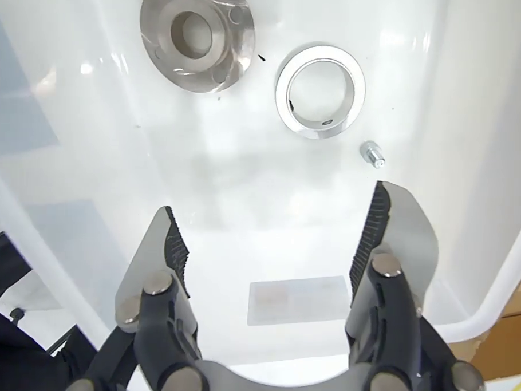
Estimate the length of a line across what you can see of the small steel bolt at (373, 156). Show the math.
Physical size ≈ 2.0 cm
Endpoints: (364, 142), (380, 167)
Apparent size = √((380 − 364)² + (167 − 142)²) = 30 px
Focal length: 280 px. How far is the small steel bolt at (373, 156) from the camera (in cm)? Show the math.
Distance from the camera = focal length × physical size ÷ apparent size = 280 × 2.0 ÷ 30 = 18.7 cm
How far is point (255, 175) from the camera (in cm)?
18.9
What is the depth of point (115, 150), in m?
0.174
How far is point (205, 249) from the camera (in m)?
0.226
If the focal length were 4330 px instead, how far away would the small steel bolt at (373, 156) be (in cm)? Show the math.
Distance from the camera = focal length × physical size ÷ apparent size = 4330 × 2.0 ÷ 30 = 288.7 cm
